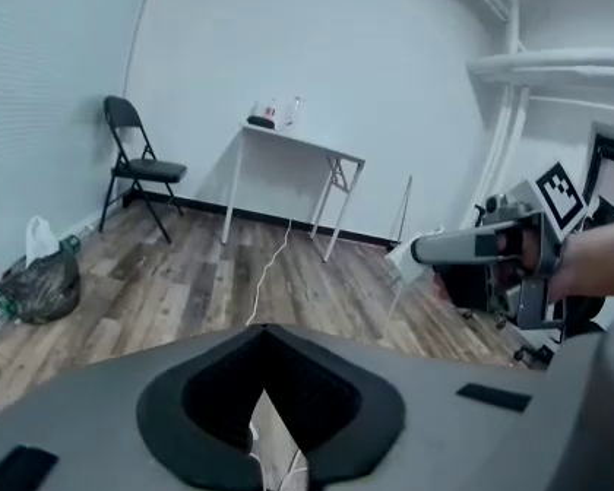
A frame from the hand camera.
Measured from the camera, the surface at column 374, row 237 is 2.3m away.
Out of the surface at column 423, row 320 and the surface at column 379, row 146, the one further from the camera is the surface at column 379, row 146.
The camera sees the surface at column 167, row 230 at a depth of 1.3m.
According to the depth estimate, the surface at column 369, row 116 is 1.7m from the camera.
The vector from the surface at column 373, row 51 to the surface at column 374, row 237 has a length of 1.7m.
